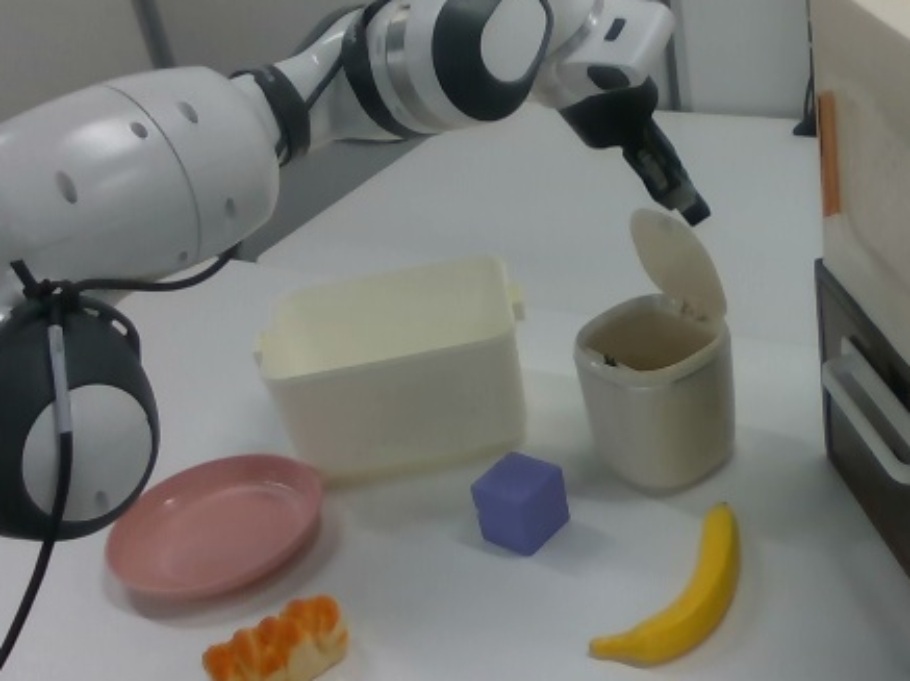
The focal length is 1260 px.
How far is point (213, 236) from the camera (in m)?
0.698
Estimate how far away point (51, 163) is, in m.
0.632
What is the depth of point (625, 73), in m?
0.911
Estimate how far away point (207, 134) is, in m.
0.680
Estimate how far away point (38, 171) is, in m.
0.628
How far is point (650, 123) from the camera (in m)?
1.038
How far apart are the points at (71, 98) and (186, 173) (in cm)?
7.0
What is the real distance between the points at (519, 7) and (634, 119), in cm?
15.8
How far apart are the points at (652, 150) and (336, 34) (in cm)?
25.6
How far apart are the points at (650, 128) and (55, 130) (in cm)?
50.9
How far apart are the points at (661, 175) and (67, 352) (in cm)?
51.8
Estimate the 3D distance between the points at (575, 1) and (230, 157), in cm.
32.7
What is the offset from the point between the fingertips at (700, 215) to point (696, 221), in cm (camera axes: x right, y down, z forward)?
-0.4, 0.7, -1.2
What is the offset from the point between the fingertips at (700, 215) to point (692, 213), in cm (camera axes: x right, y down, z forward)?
-0.8, 0.1, -2.1
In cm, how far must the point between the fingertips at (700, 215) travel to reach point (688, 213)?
2.5
